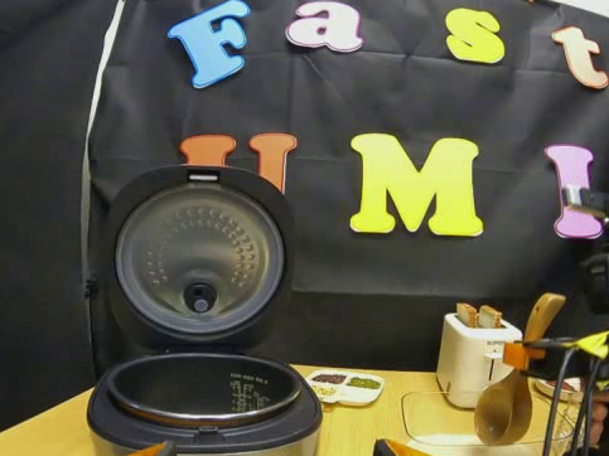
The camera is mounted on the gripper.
Point <151, 74> is how far from the camera, in cm? No need to be exact. Leave out the unit.
108
Depth to point <540, 389>, please. (in cm) No need to be exact. Leave out the unit.
60
depth of point <378, 285>
(in cm) No need to be exact. Leave out the unit.
93
